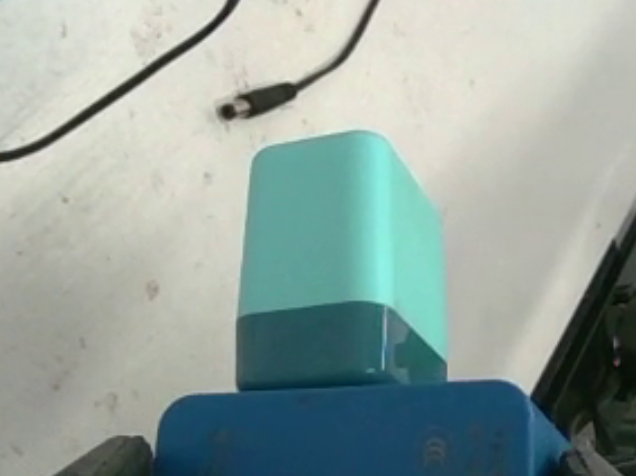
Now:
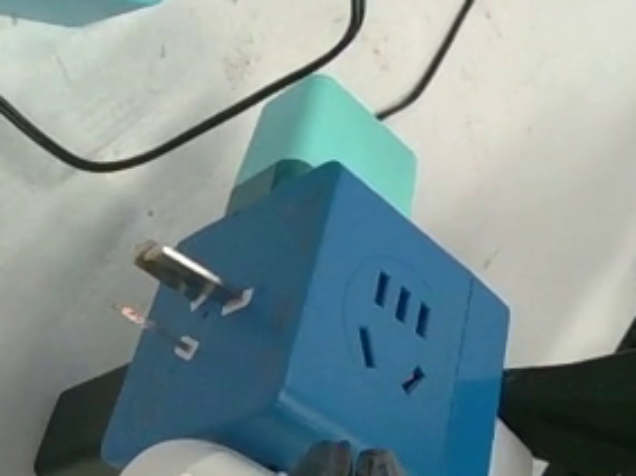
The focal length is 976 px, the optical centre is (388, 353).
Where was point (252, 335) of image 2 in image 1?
moved
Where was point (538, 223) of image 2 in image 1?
[488, 177]
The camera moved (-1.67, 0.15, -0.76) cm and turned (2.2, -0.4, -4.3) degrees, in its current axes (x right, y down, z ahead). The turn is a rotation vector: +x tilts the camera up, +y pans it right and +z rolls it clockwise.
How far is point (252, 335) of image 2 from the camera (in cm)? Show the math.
Match in image 1: it moved, so can't triangulate
Depth by eye ≈ 18.2 cm
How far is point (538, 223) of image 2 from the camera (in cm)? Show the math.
Match in image 1: (488, 177)
Lens distortion: small
Without the rotation = (488, 177) rotated by (-2.2, 0.4, 4.3) degrees = (506, 223)
Disparity in x = 506 - 538 = -32 px
Pixels from centre = 506 - 388 = 118 px
Depth = (focal length * move right - pixels from centre * move ahead) / disparity = (976 * (-1.67) - 118 * (-0.76)) / (-32) = (-1629.92 - (-89.68)) / (-32) = -1540.24 / (-32) = 48.1 cm
